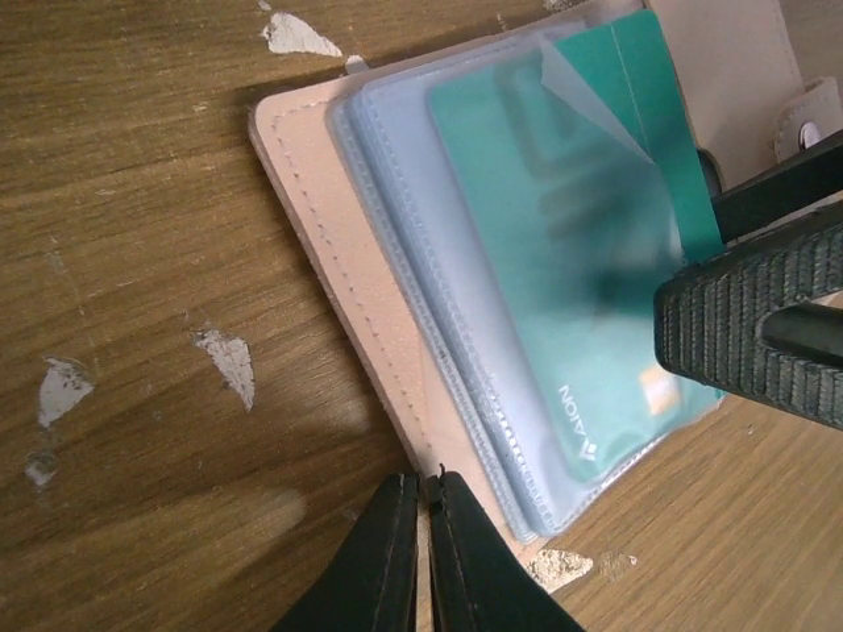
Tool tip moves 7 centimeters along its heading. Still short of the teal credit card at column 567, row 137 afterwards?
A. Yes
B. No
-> B
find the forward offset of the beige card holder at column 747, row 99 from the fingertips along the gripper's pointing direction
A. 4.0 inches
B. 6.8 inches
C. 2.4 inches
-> A
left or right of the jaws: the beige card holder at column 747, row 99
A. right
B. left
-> A
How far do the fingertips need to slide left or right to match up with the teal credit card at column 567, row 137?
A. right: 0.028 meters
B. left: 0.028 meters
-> A
